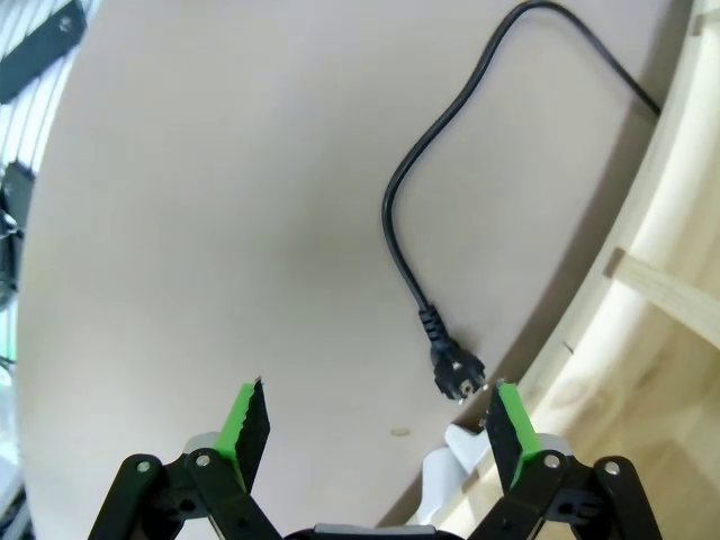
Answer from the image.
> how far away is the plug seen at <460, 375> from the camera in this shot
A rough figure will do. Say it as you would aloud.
twenty-seven centimetres
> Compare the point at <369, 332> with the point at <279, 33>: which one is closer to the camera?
the point at <279, 33>
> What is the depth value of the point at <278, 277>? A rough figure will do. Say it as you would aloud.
twenty-eight centimetres
